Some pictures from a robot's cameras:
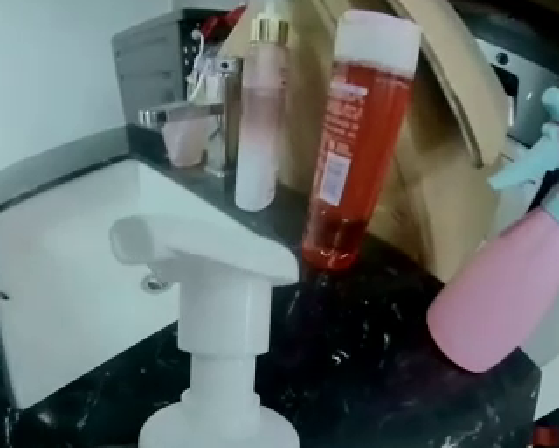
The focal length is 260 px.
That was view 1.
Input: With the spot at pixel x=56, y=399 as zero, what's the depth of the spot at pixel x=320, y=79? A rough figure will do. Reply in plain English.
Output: The depth of the spot at pixel x=320, y=79 exceeds that of the spot at pixel x=56, y=399 by 19 centimeters.
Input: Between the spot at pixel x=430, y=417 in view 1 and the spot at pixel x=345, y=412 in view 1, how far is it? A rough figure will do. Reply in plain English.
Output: The segment joining the spot at pixel x=345, y=412 in view 1 and the spot at pixel x=430, y=417 in view 1 has a length of 7 centimeters.
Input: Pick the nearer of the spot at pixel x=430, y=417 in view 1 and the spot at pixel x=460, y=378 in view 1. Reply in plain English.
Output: Measured from the camera, the closer of the spot at pixel x=430, y=417 in view 1 and the spot at pixel x=460, y=378 in view 1 is the spot at pixel x=430, y=417 in view 1.
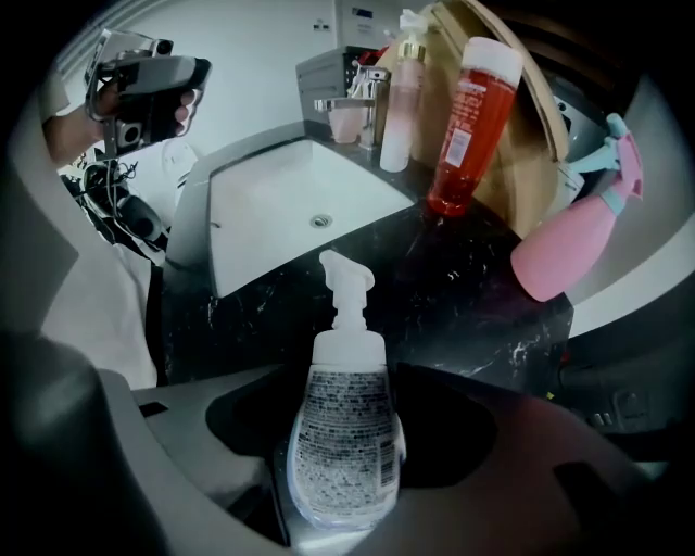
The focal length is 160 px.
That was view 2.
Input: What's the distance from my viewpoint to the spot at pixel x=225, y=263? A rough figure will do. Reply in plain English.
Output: Measured from the camera, the spot at pixel x=225, y=263 is 19 centimeters away.
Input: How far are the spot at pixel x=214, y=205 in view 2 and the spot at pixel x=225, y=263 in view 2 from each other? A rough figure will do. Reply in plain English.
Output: The vector from the spot at pixel x=214, y=205 in view 2 to the spot at pixel x=225, y=263 in view 2 has a length of 18 centimeters.
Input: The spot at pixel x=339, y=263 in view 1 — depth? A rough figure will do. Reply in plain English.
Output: Looking through the camera, the spot at pixel x=339, y=263 in view 1 is about 27 centimeters away.
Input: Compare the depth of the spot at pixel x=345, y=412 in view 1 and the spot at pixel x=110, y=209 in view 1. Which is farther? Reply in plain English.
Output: Checking the spot at pixel x=345, y=412 in view 1 against the spot at pixel x=110, y=209 in view 1, the farther from the camera turns out to be the spot at pixel x=110, y=209 in view 1.
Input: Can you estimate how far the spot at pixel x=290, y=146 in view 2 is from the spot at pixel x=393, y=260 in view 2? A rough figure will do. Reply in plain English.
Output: Straight-line distance, the spot at pixel x=393, y=260 in view 2 to the spot at pixel x=290, y=146 in view 2: 49 centimeters.
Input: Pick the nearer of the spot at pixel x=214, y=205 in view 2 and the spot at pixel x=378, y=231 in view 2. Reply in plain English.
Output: Between the spot at pixel x=214, y=205 in view 2 and the spot at pixel x=378, y=231 in view 2, the one that comes first in depth is the spot at pixel x=378, y=231 in view 2.
